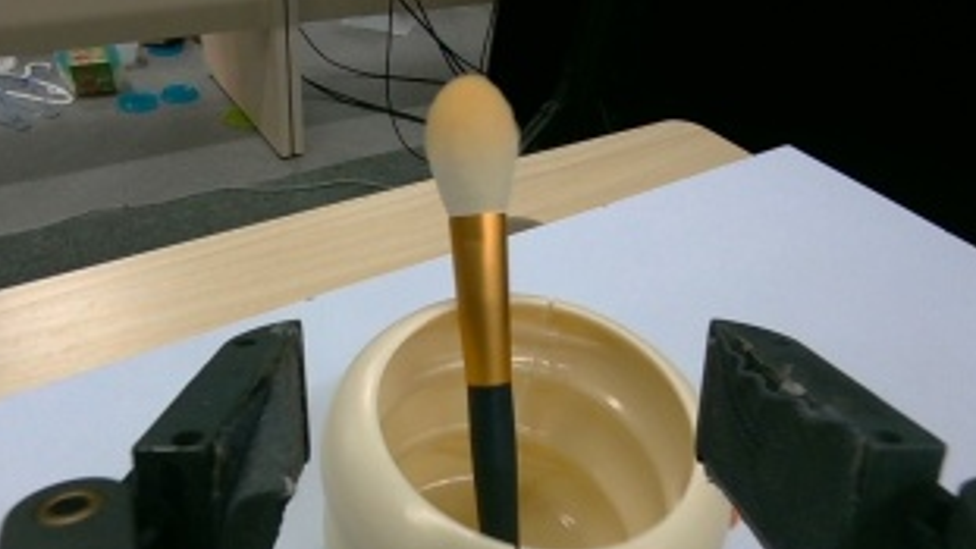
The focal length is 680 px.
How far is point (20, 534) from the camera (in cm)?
6.5
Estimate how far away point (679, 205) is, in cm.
44.2
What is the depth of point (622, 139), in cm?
54.5
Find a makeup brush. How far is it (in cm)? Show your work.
Location: (472, 139)
Endpoints: (472, 76), (472, 459)
Apparent size = 459 - 76 = 383 px
True size ≈ 10.5 cm
Depth = focal length · true size / apparent size = 680 · 10.5 / 383 = 18.6 cm
